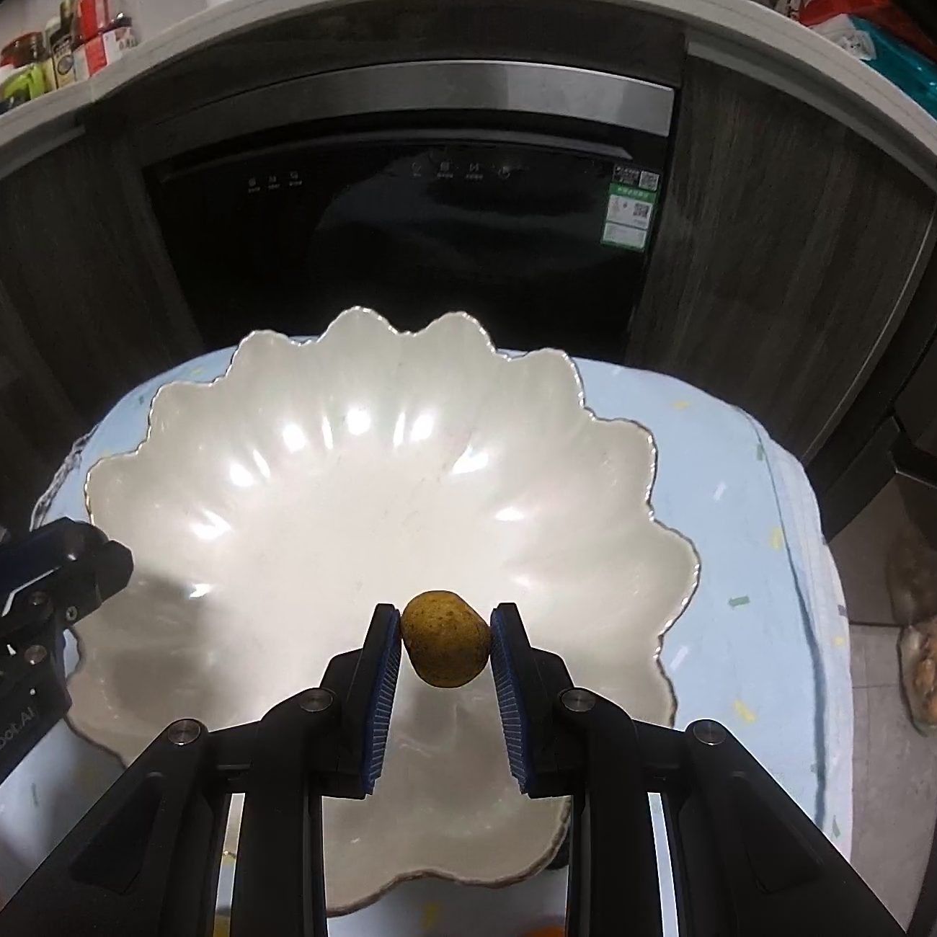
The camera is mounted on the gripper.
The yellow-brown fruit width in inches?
0.9 in
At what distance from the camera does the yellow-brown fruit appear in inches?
4.4 in
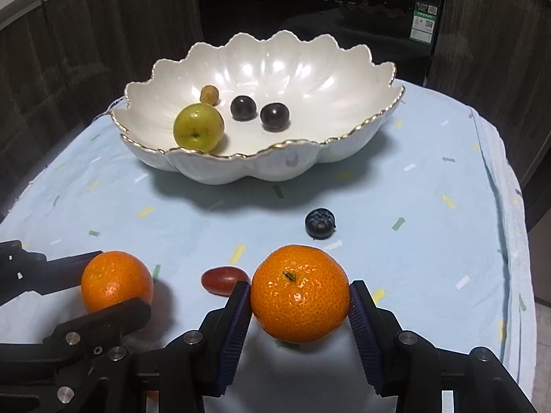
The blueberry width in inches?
0.8 in
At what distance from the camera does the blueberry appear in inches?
7.0 in
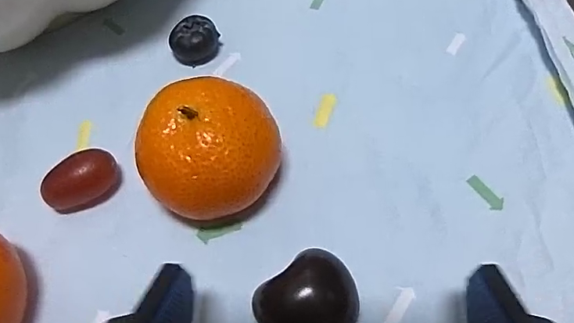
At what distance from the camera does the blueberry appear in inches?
7.3 in
